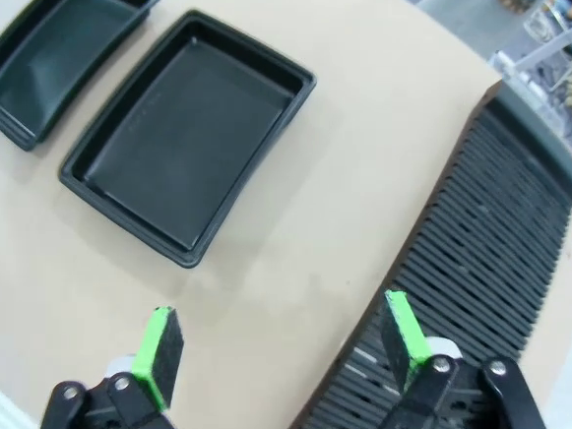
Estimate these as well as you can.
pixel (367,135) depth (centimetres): 32.1
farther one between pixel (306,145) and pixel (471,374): pixel (306,145)
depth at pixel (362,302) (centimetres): 29.7
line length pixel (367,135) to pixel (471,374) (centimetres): 26.2
